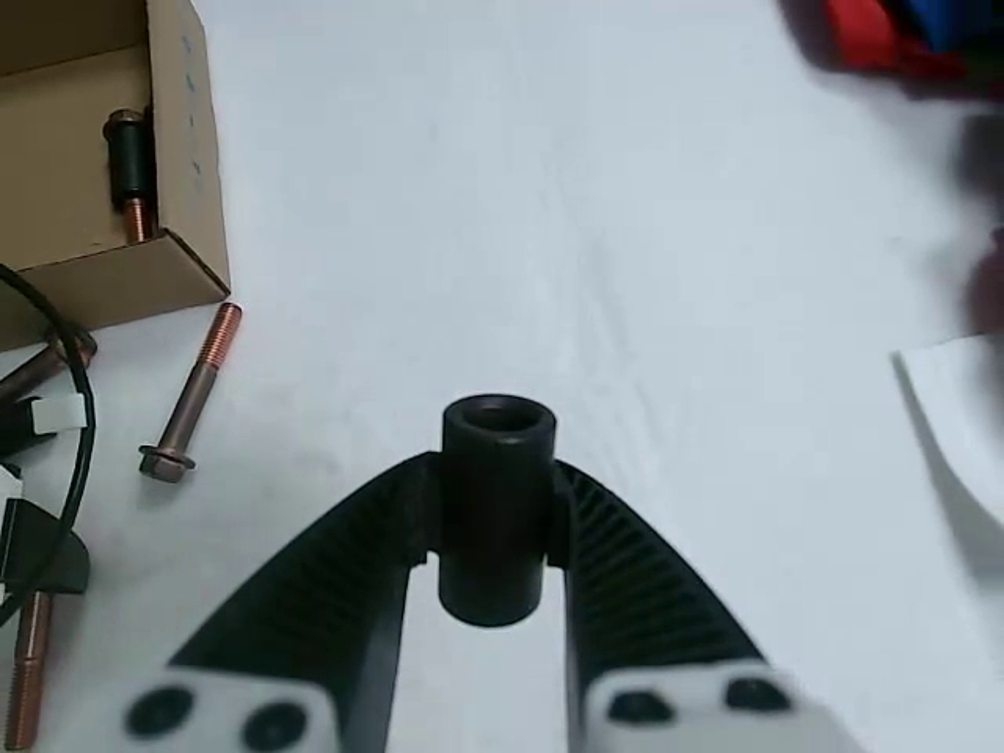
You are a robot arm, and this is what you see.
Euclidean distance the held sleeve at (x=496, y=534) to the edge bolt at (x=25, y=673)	221 millimetres.
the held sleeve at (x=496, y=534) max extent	44 millimetres.
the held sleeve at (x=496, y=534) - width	21 millimetres.
